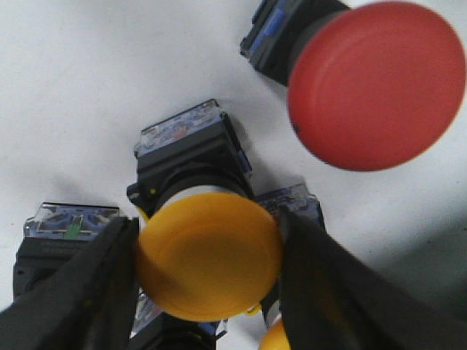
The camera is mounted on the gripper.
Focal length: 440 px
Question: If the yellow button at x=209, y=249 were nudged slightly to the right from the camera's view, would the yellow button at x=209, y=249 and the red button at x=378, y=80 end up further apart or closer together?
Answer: closer together

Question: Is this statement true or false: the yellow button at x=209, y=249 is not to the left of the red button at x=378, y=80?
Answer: false

